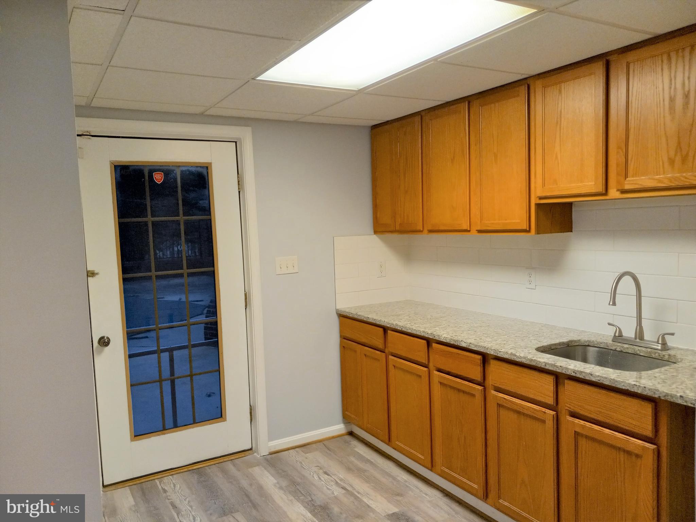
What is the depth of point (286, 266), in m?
3.587
